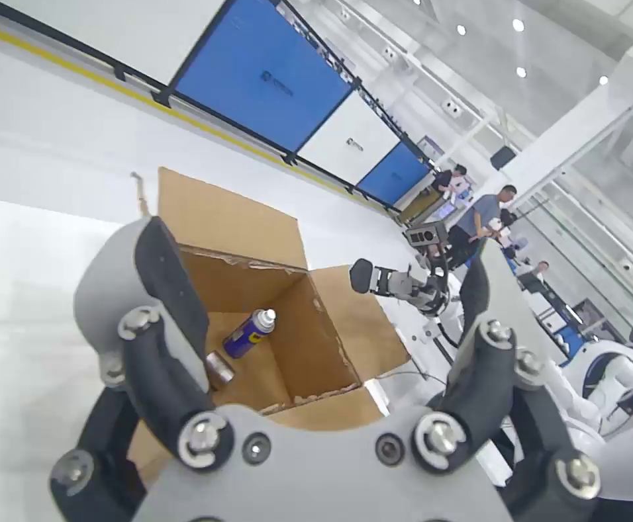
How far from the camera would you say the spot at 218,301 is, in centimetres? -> About 58.8 centimetres.
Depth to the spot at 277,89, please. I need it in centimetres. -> About 265.6 centimetres.
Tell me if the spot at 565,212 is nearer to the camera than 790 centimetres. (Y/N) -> Y.
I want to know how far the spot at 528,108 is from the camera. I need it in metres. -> About 5.558 metres.
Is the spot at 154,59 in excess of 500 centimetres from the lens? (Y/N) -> N.
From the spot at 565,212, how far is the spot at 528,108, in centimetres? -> About 222.0 centimetres.
